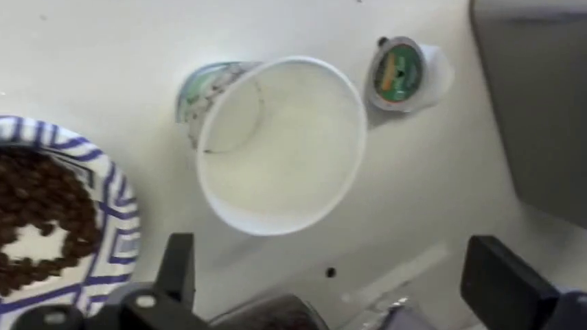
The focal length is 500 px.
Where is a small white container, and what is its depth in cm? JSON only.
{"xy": [435, 77], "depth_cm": 33.9}
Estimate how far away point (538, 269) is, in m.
0.513
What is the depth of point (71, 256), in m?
0.336
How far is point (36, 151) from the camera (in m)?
0.302
